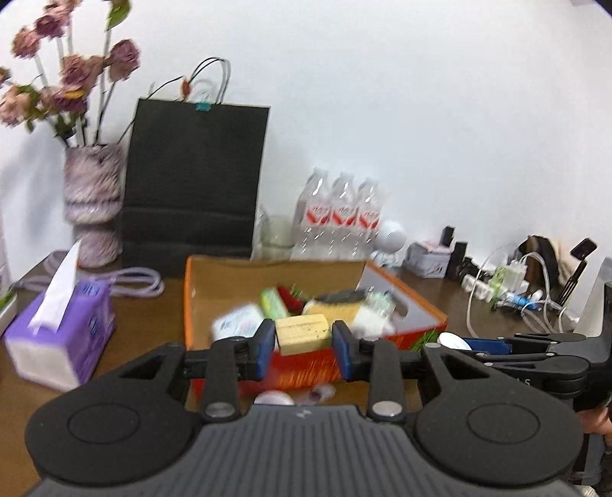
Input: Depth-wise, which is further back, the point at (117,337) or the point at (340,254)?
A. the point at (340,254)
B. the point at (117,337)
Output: A.
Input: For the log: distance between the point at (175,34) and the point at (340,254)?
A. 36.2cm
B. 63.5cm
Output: B.
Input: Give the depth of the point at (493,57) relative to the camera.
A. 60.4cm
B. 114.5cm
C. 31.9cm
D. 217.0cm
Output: A.
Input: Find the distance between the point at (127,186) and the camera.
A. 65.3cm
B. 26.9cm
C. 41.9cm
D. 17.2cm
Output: C.
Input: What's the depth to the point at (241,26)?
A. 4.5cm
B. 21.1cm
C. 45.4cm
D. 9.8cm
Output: C.
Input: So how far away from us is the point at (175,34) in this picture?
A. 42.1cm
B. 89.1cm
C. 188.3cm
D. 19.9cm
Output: A.
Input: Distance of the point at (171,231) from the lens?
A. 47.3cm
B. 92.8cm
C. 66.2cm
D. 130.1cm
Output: A.
